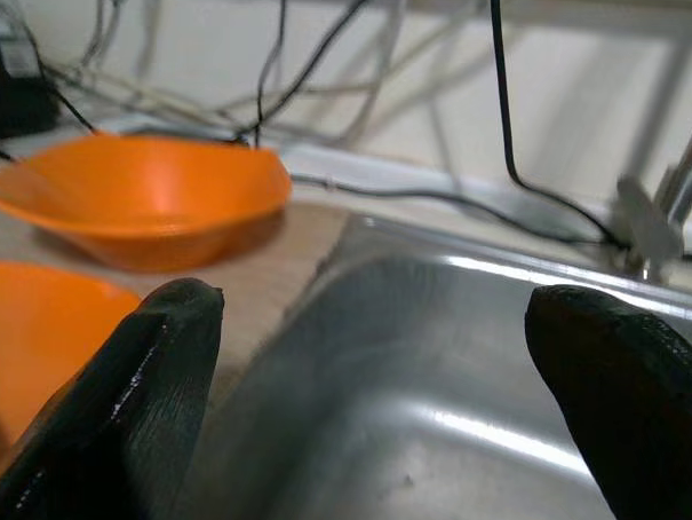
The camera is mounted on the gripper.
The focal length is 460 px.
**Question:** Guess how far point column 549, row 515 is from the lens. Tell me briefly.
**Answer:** Close to 36.6 centimetres.

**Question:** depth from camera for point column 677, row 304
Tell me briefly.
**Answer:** 34.1 centimetres, roughly.

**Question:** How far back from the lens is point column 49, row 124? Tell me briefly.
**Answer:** 55.6 centimetres.

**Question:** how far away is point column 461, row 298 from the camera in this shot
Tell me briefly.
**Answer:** Point column 461, row 298 sits about 37.9 centimetres away.

